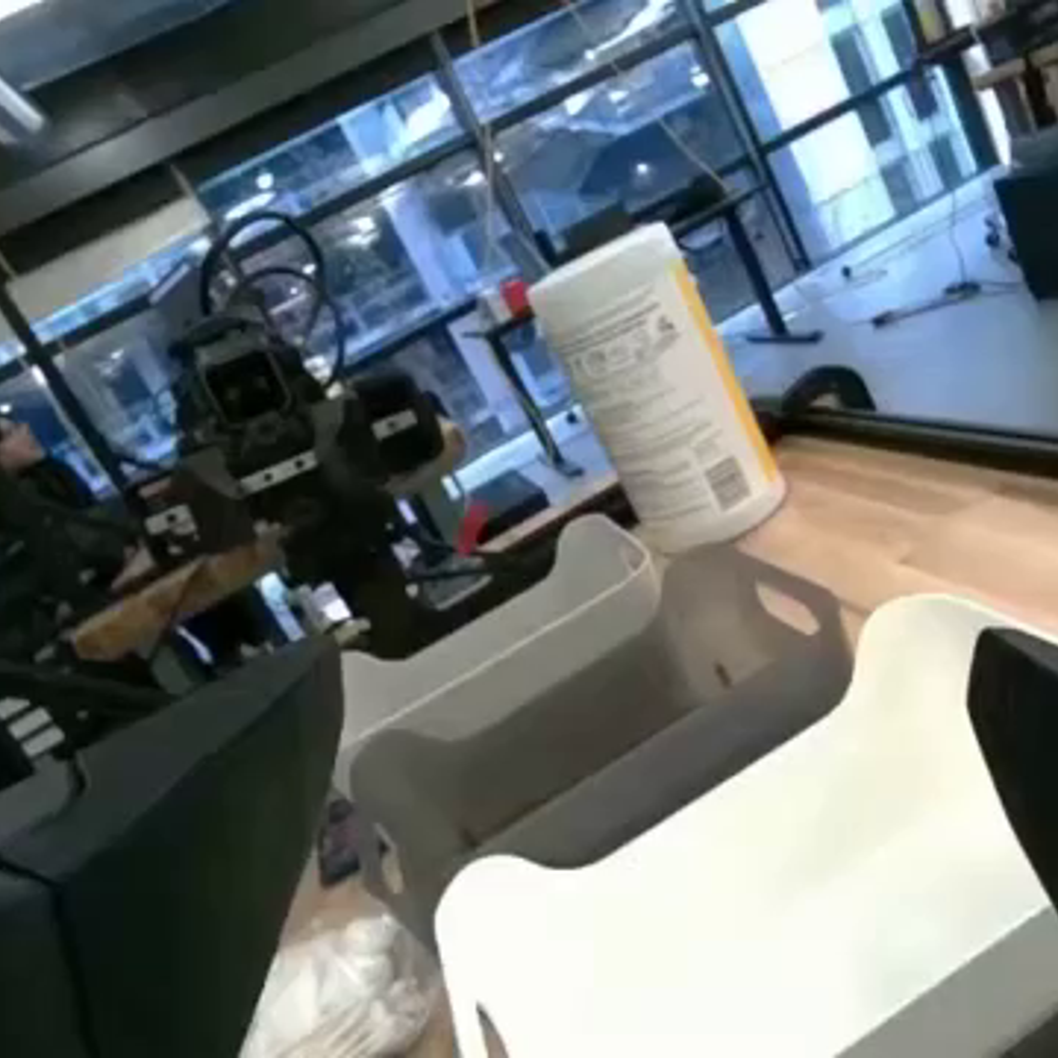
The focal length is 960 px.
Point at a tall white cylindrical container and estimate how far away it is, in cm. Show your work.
Location: (630, 333)
Edge pixels: (593, 428), (728, 362)
Size in the image = sqrt((728 - 593)^2 + (428 - 362)^2) = 150 px
Actual size: about 10.1 cm
Distance from the camera = focal length * actual size / size in the image = 960 * 10.1 / 150 = 64.6 cm
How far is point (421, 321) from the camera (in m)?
3.70
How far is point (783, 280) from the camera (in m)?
3.97
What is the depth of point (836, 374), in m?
0.80
